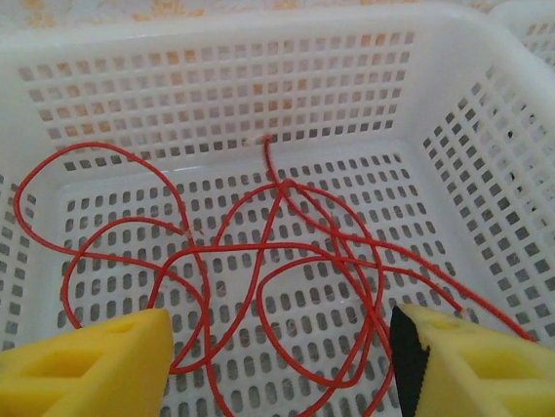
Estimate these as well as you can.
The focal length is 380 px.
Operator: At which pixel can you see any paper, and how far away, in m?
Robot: Not found.
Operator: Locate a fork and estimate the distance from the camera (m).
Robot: Not in the image.
